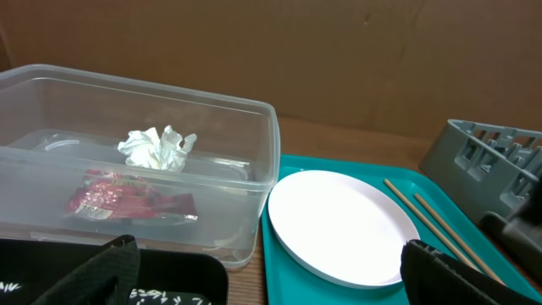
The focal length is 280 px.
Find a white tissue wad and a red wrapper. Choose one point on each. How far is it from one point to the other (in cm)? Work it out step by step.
White tissue wad: at (155, 152), depth ≈ 32.9 cm
Red wrapper: at (115, 196), depth ≈ 24.7 cm
Gap in the image plane ≈ 3.9 cm
Depth gap = 32.9 − 24.7 = 8.2 cm
Distance = √(gap in the image plane² + depth gap²) = √(3.9² + 8.2²) = 9.1 cm
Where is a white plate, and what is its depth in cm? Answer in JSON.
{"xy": [345, 229], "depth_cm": 33.9}
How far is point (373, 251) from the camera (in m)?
0.317
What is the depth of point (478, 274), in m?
0.068
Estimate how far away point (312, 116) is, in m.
0.628
